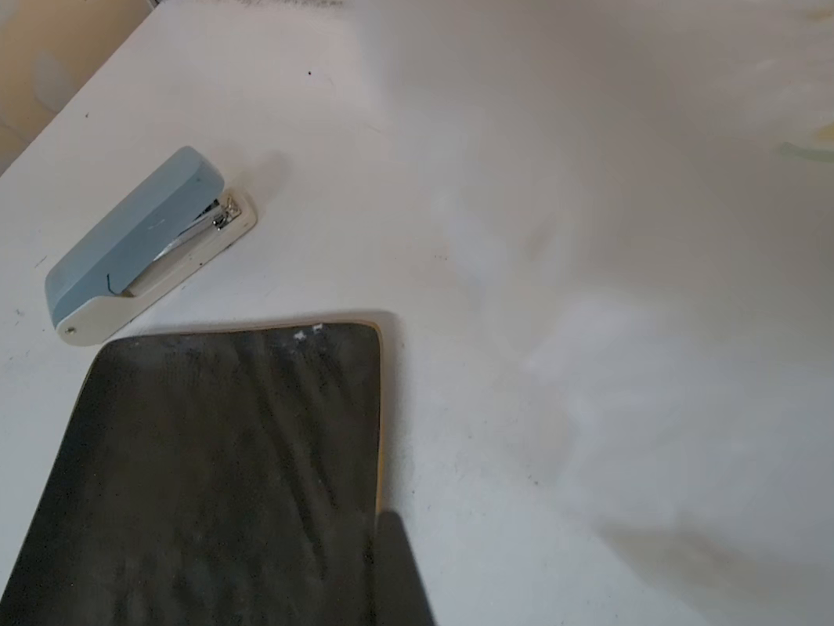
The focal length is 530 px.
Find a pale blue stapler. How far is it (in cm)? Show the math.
Position in the image: (180, 217)
Endpoints: (55, 328), (223, 181)
Size in pixels = √((223 − 55)² + (328 − 181)²) = 223 px
Physical size ≈ 14.4 cm
Distance from the camera = focal length × physical size / size in pixels = 530 × 14.4 / 223 = 34.2 cm
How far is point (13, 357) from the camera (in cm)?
39.7
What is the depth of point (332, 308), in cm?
33.9
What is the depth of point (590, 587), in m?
0.23
